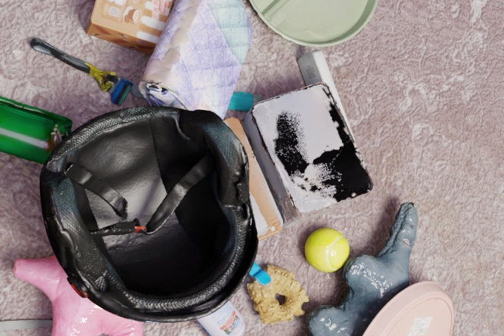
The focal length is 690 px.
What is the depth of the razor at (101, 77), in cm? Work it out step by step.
Opposite edges: (31, 38), (124, 101)
Actual size across the view ≈ 15.0 cm
Apparent size = √((124 − 31)² + (101 − 38)²) = 112 px
Depth = focal length × actual size / apparent size = 690 × 15.0 / 112 = 92.4 cm
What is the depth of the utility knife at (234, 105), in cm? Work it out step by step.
Opposite edges: (130, 91), (258, 100)
Actual size across the view ≈ 18.2 cm
Apparent size = √((258 − 130)² + (100 − 91)²) = 128 px
Depth = focal length × actual size / apparent size = 690 × 18.2 / 128 = 98.1 cm
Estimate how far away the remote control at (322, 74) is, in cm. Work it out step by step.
Opposite edges: (320, 50), (351, 133)
Actual size across the view ≈ 13.2 cm
Apparent size = √((351 − 320)² + (133 − 50)²) = 89 px
Depth = focal length × actual size / apparent size = 690 × 13.2 / 89 = 102.3 cm
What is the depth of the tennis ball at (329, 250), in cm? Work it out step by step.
Opposite edges: (304, 250), (350, 250)
Actual size across the view ≈ 6.8 cm
Apparent size = 350 − 304 = 46 px
Depth = focal length × actual size / apparent size = 690 × 6.8 / 46 = 102.0 cm
